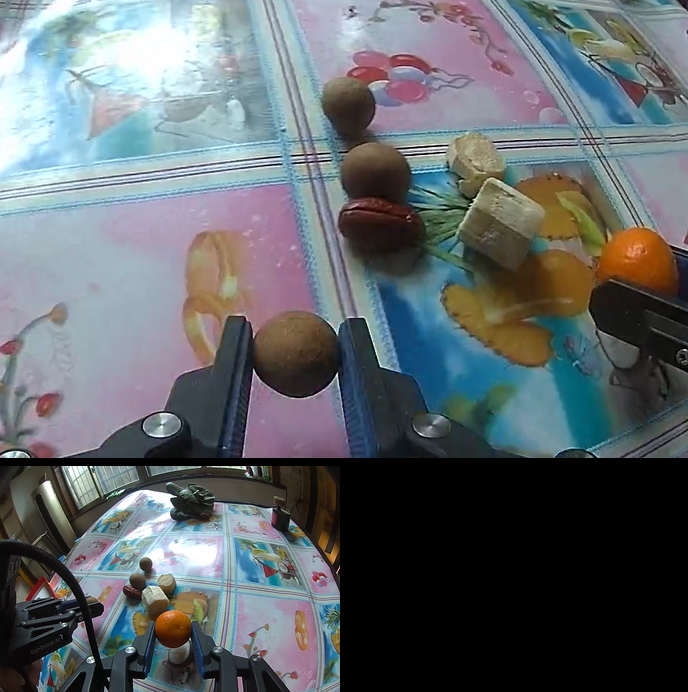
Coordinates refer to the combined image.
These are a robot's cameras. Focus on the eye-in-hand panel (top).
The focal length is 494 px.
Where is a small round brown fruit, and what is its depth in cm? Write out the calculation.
Position in the image: (296, 353)
Endpoints: (296, 310), (296, 398)
Span in pixels = 398 − 310 = 88 px
True span ≈ 2.1 cm
Depth = focal length × true span / span in pixels = 494 × 2.1 / 88 = 11.8 cm
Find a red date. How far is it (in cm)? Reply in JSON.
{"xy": [380, 225], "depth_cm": 16.7}
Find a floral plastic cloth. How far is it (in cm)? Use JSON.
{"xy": [108, 112], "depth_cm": 20.5}
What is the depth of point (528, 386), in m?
0.150
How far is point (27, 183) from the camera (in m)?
0.182
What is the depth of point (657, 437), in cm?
13.6
